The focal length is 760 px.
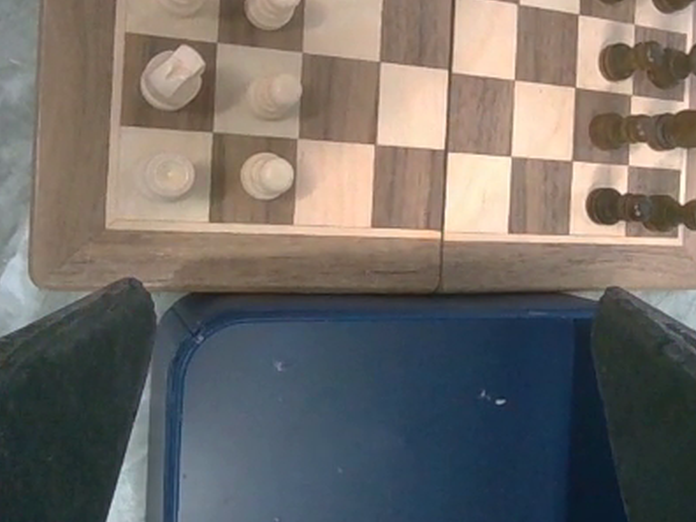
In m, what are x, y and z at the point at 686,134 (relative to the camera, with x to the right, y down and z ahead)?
(0.140, -0.052, 0.302)

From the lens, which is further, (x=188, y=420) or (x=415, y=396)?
(x=415, y=396)

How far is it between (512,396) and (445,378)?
0.113 ft

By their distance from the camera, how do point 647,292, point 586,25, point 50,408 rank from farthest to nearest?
1. point 647,292
2. point 586,25
3. point 50,408

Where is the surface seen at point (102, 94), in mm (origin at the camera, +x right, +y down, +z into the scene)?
(-79, -54, 248)

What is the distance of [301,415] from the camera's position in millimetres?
305

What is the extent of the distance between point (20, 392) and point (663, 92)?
29.9 centimetres

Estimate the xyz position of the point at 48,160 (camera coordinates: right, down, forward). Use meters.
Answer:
(-0.094, -0.032, 0.245)

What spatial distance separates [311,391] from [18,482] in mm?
205

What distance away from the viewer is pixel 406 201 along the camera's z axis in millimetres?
286

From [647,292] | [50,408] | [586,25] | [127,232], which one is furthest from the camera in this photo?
[647,292]

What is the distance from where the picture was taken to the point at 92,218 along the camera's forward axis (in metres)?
0.251

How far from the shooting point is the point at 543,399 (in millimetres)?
341

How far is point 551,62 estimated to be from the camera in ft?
0.989

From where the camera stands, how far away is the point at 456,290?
0.296 metres

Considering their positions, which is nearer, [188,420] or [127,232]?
[127,232]

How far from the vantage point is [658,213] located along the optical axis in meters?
0.314

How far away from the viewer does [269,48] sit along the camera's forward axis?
0.866 feet

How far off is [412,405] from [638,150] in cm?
14.7

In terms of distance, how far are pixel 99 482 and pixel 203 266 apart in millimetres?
139

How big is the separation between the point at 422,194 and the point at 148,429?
13.3cm

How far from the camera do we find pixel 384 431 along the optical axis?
317 millimetres

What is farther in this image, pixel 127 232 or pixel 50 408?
pixel 127 232
